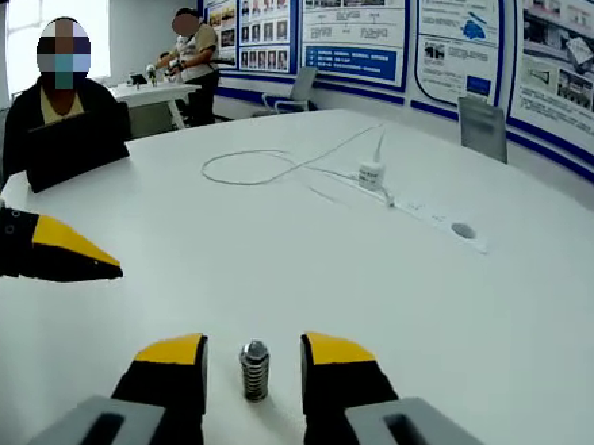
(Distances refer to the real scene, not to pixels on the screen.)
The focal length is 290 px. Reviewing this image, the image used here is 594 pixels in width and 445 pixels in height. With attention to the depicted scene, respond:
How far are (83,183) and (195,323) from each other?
0.385 metres

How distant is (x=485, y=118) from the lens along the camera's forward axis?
114.4 centimetres

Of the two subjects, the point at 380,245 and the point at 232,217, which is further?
the point at 232,217

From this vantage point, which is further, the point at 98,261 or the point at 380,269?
the point at 380,269

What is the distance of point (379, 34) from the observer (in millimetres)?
1904

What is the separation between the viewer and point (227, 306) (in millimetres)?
228

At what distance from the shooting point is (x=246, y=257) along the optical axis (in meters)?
0.285

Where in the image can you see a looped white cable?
(250, 169)

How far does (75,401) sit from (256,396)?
0.422 ft

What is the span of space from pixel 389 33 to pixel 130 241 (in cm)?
237.6

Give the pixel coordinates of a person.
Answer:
(26, 127)

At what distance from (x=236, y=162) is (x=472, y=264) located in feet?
1.382

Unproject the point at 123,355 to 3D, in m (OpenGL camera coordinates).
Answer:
(-0.124, -0.103, -0.167)

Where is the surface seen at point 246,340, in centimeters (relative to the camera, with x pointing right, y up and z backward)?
(-3.5, -9.0, -20.1)

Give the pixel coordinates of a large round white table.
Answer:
(577,328)

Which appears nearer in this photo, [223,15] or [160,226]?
[160,226]

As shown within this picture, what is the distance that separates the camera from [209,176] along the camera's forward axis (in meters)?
0.450

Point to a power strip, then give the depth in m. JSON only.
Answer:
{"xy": [425, 217], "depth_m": 0.384}

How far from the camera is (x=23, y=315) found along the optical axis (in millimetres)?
161

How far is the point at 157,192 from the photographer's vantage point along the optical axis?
387mm

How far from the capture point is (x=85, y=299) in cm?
20.2
